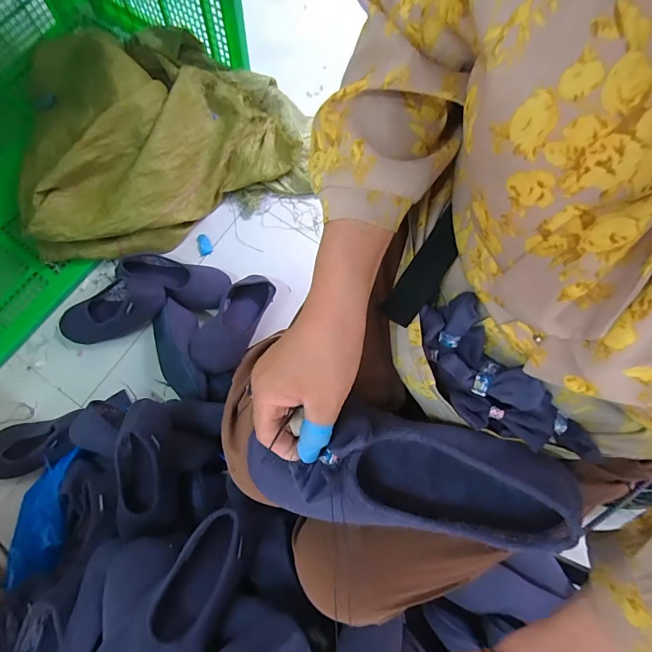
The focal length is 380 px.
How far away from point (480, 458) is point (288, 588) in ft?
1.21

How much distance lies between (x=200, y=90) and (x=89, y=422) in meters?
0.75

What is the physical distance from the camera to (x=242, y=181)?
3.090 ft

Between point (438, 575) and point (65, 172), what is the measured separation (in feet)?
3.06

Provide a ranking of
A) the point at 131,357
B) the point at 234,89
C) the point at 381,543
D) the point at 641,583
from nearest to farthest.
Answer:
the point at 641,583 → the point at 381,543 → the point at 131,357 → the point at 234,89

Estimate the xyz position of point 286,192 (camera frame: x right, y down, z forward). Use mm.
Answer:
(-102, -315, 945)

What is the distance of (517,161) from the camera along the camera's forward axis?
8.11 inches

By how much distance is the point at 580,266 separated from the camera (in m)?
0.20

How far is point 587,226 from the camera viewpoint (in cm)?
20.0

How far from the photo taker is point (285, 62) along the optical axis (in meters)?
1.17

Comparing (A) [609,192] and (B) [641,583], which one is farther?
(B) [641,583]

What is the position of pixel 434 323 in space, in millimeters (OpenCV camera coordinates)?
(85, -1, 320)

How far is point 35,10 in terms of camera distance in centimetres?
97.2

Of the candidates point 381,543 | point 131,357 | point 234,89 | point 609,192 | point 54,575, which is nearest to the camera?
point 609,192

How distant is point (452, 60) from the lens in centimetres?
28.4

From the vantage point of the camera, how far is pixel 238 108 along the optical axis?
90.5 cm

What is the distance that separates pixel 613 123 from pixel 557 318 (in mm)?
92

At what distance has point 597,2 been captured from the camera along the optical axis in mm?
165

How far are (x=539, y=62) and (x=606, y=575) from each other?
31.0cm

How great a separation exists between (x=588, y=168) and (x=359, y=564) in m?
0.32

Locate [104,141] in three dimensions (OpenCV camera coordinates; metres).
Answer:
(-0.458, -0.375, 0.779)

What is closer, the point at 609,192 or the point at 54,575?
the point at 609,192

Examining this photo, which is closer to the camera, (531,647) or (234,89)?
(531,647)
